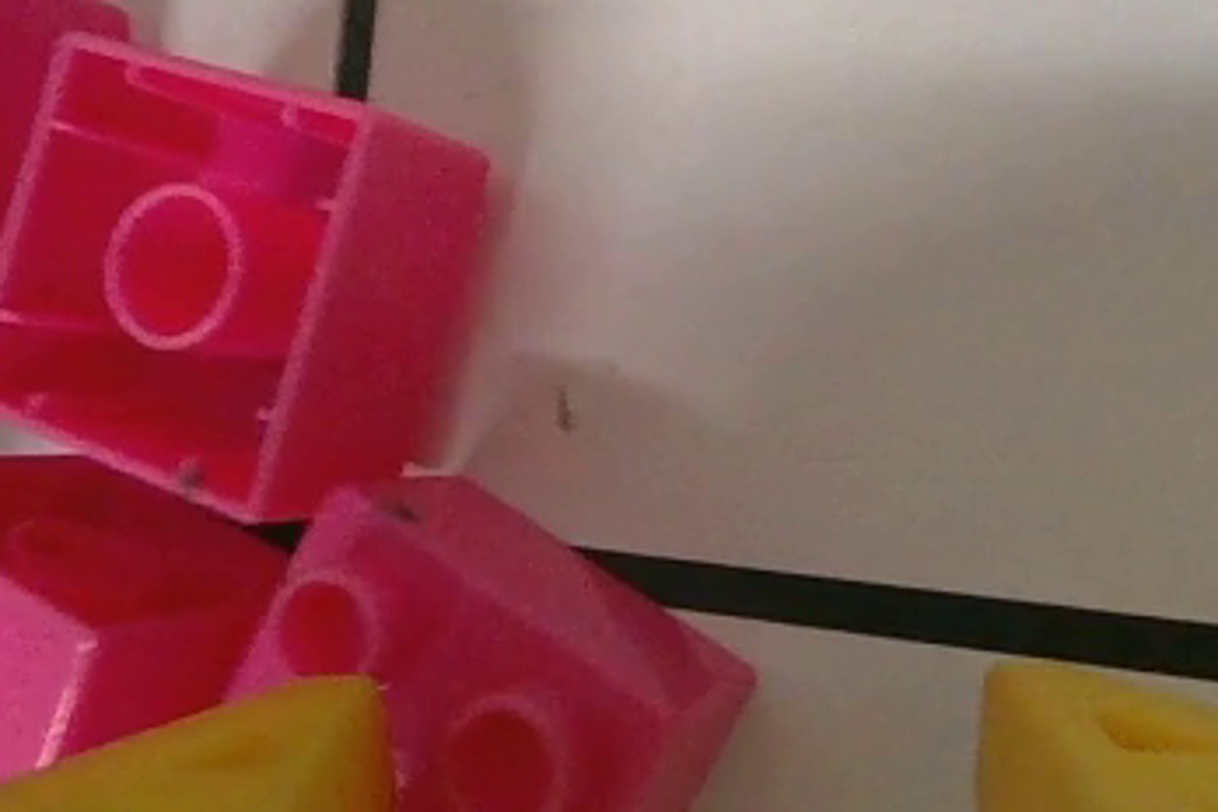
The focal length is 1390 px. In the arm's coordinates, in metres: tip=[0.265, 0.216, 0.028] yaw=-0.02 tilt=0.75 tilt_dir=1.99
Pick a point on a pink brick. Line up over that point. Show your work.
Pink brick: pixel (495, 768)
Where the gripper would land: (680, 749)
Error right in the image ~ -0.011 m
Error up in the image ~ 0.000 m
Image right, in the arm's axes = (cos(yaw), sin(yaw)) = (cos(-0.02), sin(-0.02)) = (1.000, -0.020)
Image up, in the arm's axes = (-sin(yaw), cos(yaw)) = (0.020, 1.000)
Move = error right * image right + error up * image up = -0.011 * (1.000, -0.020) + 0.000 * (0.020, 1.000) = (-0.011, 0.000) m
Goal = tip + move = (0.265, 0.216) + (-0.011, 0.000) = (0.254, 0.216) m
Length of the move = sqrt((-0.011)**2 + 0.000**2) = 0.011 m
Lined up to begin with (within 0.02 m)? 0.011 < 0.02, so yes
